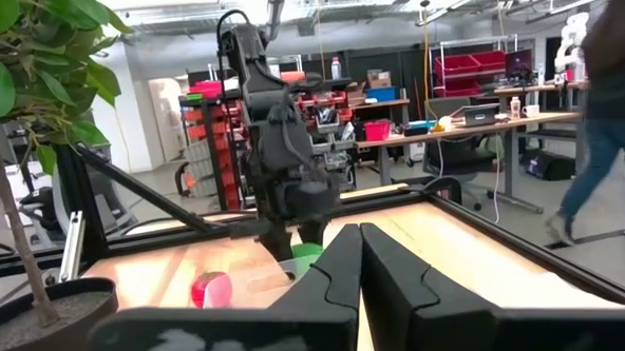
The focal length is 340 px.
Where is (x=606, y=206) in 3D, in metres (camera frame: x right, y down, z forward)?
(2.371, 0.247, 2.632)

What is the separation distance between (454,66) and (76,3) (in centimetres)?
438.1

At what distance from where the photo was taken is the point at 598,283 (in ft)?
1.241

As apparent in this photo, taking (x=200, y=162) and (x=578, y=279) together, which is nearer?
(x=578, y=279)

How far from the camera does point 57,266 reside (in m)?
0.703

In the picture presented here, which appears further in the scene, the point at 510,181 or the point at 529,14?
the point at 529,14

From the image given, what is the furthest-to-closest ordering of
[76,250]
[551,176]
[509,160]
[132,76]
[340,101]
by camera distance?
[132,76], [551,176], [509,160], [340,101], [76,250]

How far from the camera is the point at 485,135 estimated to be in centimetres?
312.1

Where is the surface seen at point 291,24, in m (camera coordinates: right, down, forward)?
(-0.283, -2.107, 4.784)

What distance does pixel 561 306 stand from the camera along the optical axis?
349 millimetres

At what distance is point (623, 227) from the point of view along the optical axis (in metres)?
2.251

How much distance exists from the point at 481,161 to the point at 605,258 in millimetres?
1264

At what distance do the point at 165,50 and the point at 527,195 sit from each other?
16.152 feet

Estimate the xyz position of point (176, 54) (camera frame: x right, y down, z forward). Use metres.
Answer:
(-1.945, -1.744, 4.972)

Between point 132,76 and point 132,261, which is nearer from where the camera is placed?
point 132,261

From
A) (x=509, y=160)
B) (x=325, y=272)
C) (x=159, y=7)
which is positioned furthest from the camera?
(x=159, y=7)

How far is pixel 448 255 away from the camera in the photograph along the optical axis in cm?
52.6

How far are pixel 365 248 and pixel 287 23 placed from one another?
515.8 centimetres

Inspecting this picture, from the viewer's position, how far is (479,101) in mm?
3033

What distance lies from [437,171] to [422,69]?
1805 mm

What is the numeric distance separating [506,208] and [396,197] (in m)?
2.536

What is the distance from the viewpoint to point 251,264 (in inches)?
23.54

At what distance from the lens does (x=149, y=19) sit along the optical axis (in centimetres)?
473.8
